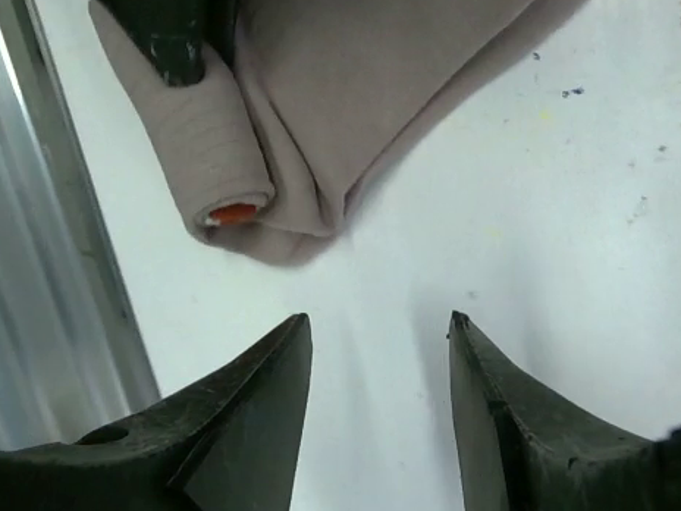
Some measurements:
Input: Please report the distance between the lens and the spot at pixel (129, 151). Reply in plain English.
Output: 22.5 cm or so.
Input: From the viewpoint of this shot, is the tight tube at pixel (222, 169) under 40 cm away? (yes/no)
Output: Yes.
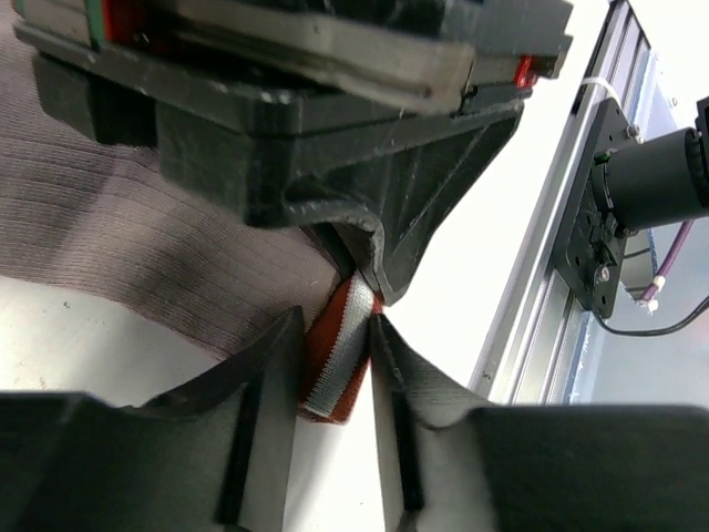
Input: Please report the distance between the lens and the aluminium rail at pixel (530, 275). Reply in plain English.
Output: 26.4 cm or so.
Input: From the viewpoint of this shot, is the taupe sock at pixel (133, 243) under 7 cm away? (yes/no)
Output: No.
